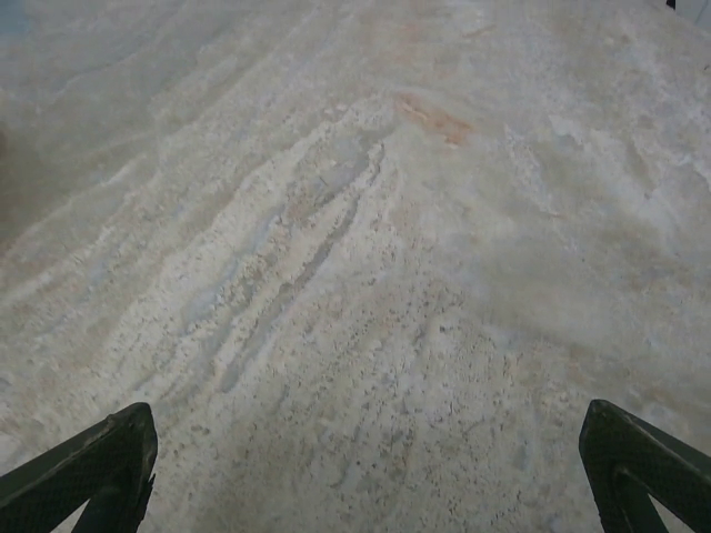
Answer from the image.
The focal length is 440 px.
Query: Can you tell how far the spot at (413, 104) is from the camera in inches?
Result: 8.9
Query: How far is the spot at (666, 61) to the spot at (599, 337) in inches?
Result: 7.9
Query: Check which of the spot at (24, 138) and the spot at (573, 404) is farther from the camera.
Result: spot at (24, 138)
Query: Determine the distance from the spot at (413, 104) to the spot at (650, 356). Measure in inches.
Result: 6.3
Query: Distance of the spot at (599, 337) from camera < 3 inches?
Result: no
Query: Estimate the distance from the camera to the spot at (101, 365). Measure in inches.
Result: 5.4
